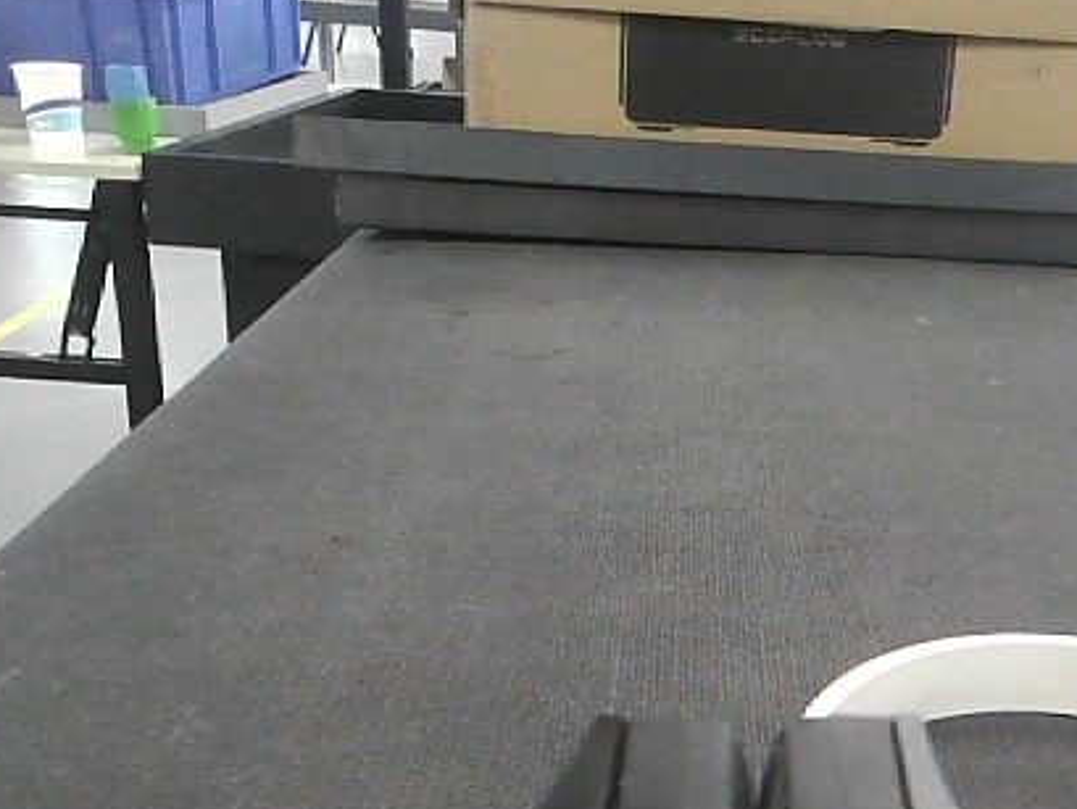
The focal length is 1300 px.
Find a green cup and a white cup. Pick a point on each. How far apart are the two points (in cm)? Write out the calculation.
Green cup: at (135, 119), depth ≈ 130.4 cm
White cup: at (46, 93), depth ≈ 131.2 cm
Gap in the image plane ≈ 9.7 cm
Depth gap = 131.2 - 130.4 = 0.8 cm
Distance = √(gap in the image plane² + depth gap²) = √(9.7² + 0.8²) = 9.7 cm
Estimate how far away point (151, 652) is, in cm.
41.1
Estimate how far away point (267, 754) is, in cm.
36.4
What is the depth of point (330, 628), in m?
0.43
